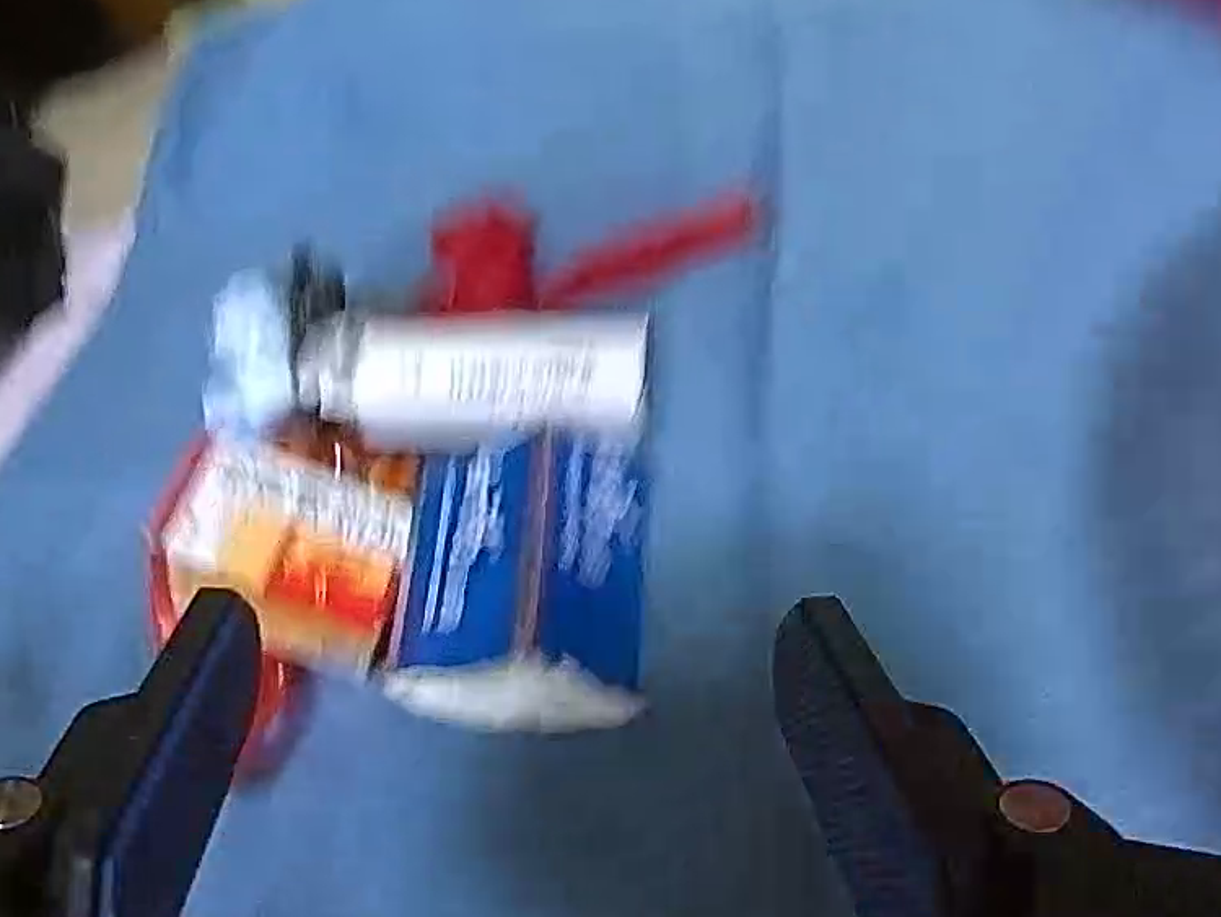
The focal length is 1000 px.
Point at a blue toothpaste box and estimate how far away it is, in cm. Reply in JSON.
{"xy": [520, 605], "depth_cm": 26.3}
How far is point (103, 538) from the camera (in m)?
0.47
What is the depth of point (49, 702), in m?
0.40
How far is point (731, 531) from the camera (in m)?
0.29
